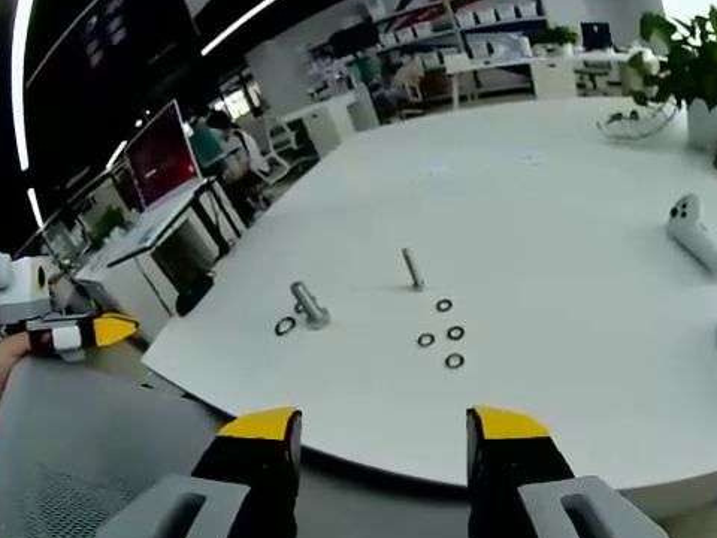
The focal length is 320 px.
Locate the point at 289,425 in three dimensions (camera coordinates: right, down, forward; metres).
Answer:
(-0.023, 0.050, 0.092)

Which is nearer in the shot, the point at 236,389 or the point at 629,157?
the point at 236,389

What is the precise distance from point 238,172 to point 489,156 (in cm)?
284.5

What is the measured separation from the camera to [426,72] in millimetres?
4672

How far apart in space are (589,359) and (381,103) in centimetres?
477.5

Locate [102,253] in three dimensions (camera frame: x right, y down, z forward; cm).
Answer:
(-281.9, -17.8, 262.8)

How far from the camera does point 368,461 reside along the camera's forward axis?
24.7 cm

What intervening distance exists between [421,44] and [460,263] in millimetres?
5945

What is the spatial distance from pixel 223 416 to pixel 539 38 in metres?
3.917

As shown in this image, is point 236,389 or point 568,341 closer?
point 568,341

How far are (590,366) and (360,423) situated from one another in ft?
0.746

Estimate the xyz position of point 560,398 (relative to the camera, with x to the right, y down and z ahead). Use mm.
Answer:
(175, 112, 217)

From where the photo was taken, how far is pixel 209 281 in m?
0.660

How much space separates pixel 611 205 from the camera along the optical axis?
1.195ft

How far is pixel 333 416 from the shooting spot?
0.299 metres

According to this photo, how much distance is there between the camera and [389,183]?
712 mm

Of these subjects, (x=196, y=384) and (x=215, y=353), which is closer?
(x=196, y=384)

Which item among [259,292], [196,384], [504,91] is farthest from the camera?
[504,91]

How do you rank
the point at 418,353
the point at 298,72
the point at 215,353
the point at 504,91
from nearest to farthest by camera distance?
1. the point at 418,353
2. the point at 215,353
3. the point at 504,91
4. the point at 298,72

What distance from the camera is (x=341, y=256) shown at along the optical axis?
536mm

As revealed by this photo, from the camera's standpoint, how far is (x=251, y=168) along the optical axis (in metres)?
3.061

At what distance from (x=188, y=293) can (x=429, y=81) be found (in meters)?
5.555

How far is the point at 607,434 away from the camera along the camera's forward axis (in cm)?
17.0
